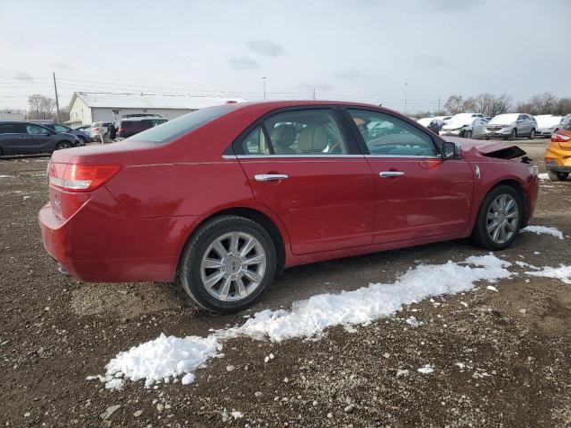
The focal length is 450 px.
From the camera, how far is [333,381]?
2.50 m

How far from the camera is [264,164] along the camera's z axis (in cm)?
336

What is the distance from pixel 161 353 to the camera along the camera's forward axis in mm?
2728

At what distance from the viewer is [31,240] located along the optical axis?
536 centimetres

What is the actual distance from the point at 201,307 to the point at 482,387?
6.28 ft

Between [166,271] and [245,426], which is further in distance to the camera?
[166,271]

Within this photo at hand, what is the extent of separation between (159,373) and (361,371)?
3.76 feet

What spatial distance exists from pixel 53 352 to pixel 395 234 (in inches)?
111

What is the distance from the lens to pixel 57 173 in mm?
3129

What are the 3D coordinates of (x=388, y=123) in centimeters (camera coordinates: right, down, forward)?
(95, -83, 416)

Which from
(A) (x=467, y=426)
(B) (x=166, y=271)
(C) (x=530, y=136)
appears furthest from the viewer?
(C) (x=530, y=136)

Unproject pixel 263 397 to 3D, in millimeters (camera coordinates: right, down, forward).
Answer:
(-113, 966, 2381)

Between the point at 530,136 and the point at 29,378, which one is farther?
the point at 530,136

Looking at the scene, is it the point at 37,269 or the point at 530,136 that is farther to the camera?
the point at 530,136

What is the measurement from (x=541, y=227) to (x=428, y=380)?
4142 mm

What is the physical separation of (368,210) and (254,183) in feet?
3.53

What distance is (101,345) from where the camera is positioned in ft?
9.58

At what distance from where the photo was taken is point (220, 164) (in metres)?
3.21

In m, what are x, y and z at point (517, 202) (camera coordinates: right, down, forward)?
(2.53, -0.12, 4.94)

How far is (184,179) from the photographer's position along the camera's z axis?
306 cm

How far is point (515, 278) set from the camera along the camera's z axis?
13.2 ft

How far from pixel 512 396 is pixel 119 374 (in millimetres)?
2147

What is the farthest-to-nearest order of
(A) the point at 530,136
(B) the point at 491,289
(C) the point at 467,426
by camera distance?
(A) the point at 530,136 > (B) the point at 491,289 > (C) the point at 467,426
